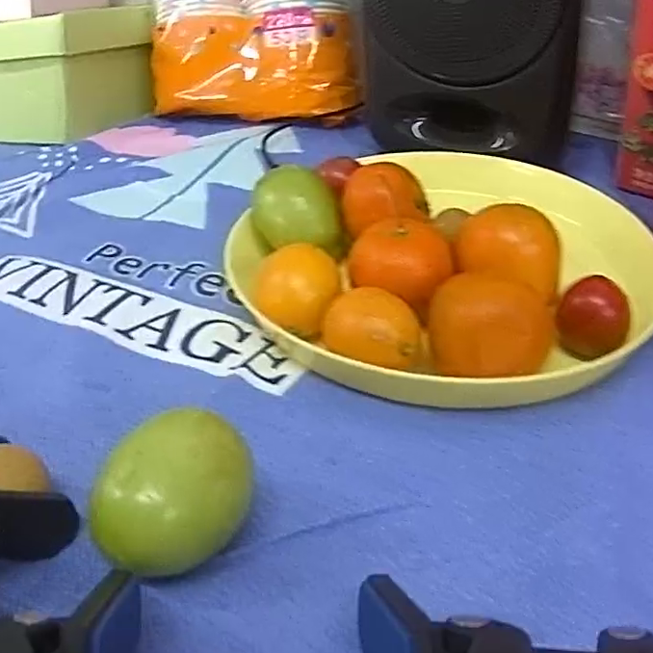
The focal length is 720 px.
Q1. Distance, the green fruit located at <170, 497> to the red fruit located at <593, 315>? Tell me briefly.
A1. Roughly 15.9 cm.

Q2. Which is farther from the spot the photo was taken from, the green fruit located at <170, 497> or the yellow plate? Answer in a sentence.
A2. The yellow plate, it's more distant.

Q3. How wide is the green fruit located at <170, 497>, so I know how far to open the claw? Tell me briefly.
A3. 4.4 cm or so.

